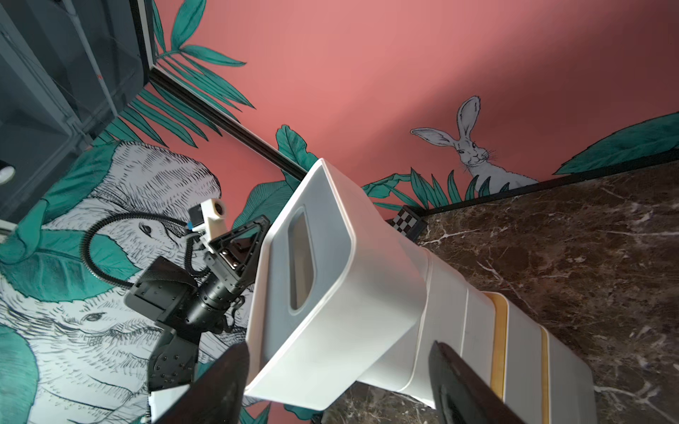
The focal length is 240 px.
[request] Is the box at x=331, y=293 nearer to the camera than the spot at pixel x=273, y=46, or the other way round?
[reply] The box at x=331, y=293.
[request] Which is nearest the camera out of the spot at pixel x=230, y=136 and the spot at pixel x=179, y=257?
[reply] The spot at pixel x=179, y=257.
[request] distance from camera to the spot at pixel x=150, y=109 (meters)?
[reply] 0.70 meters.
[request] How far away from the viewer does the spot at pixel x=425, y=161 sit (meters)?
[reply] 0.67 meters.
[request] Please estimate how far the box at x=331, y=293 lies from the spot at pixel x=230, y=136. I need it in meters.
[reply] 0.84 meters.
